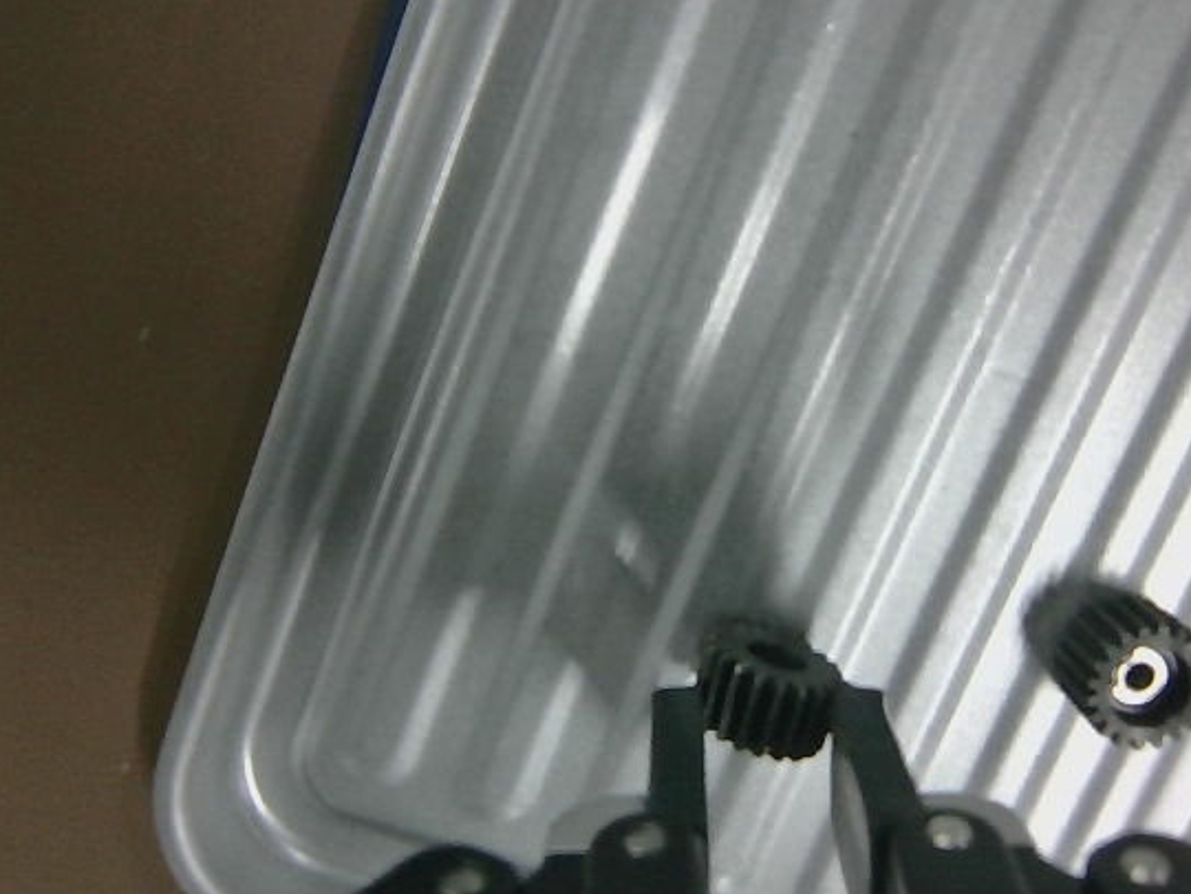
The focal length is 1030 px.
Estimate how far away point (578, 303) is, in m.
0.152
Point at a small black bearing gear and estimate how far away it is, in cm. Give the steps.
Location: (766, 687)
Edges: (699, 674), (830, 703)
Size in the image = sqrt((830 - 699)^2 + (703 - 674)^2) = 134 px
Real size ≈ 1.9 cm
Depth = focal length * real size / size in the image = 1030 * 1.9 / 134 = 14.6 cm
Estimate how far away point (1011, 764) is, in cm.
17.0
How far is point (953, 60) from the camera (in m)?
0.149
